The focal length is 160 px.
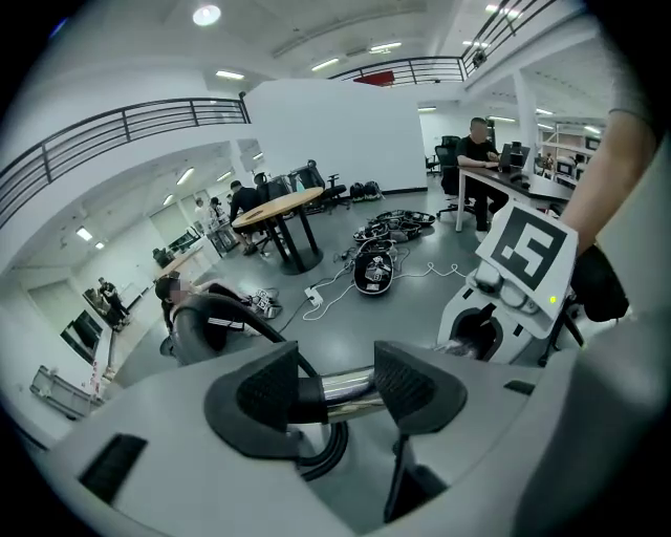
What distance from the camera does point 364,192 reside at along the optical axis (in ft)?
10.981

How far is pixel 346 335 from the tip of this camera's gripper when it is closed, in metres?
1.004

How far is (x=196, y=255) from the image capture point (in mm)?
2609

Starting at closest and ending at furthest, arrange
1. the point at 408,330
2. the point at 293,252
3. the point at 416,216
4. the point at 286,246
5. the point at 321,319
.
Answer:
1. the point at 408,330
2. the point at 321,319
3. the point at 293,252
4. the point at 416,216
5. the point at 286,246

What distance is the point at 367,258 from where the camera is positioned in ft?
4.252

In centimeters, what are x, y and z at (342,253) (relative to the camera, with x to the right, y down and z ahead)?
(8.4, -14.4, 188.1)

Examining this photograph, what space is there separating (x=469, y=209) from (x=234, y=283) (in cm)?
354.6

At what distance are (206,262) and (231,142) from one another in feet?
9.754

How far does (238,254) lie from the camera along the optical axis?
9.507ft

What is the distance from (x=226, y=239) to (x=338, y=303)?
355.6cm

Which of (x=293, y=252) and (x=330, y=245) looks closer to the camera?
(x=293, y=252)

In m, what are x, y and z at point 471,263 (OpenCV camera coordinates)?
(1.245, -0.014, 1.192)

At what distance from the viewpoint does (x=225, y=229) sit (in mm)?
3281

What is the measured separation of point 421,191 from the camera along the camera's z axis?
3225 millimetres

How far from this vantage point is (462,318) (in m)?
0.151

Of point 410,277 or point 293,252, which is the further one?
point 293,252

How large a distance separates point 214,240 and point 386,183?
425.9cm

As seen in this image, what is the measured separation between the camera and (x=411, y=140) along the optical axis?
263.7cm

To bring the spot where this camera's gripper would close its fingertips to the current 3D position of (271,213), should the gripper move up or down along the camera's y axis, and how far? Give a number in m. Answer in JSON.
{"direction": "up", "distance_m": 0.462}

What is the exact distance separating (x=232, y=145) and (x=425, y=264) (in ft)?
15.528

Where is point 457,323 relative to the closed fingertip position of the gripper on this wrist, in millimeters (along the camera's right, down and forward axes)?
(136, 15, 44)

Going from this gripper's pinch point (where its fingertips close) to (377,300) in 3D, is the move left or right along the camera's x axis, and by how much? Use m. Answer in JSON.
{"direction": "right", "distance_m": 0.322}

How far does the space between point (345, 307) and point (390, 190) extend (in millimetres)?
3241

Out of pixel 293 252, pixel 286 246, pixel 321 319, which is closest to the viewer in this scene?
pixel 321 319

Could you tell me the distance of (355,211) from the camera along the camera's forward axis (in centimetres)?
302.0

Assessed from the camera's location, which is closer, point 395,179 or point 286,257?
point 286,257

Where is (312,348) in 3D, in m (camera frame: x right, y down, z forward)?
(-0.151, 0.566, 0.995)
